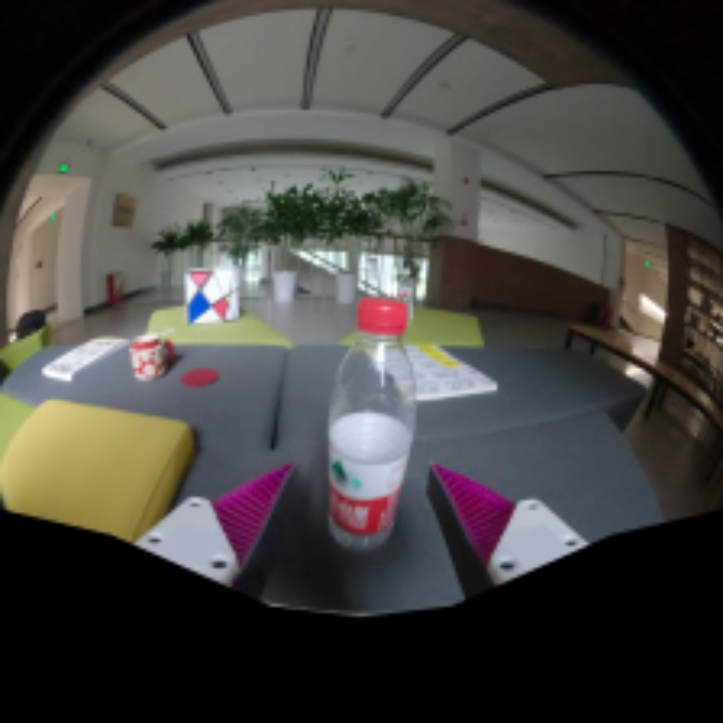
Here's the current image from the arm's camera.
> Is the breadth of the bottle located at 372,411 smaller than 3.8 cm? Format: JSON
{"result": false}
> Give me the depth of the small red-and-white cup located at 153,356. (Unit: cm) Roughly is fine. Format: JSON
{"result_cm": 50}
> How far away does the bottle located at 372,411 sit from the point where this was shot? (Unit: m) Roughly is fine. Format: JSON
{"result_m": 0.18}
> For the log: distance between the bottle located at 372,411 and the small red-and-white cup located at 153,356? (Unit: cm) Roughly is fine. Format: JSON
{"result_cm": 58}
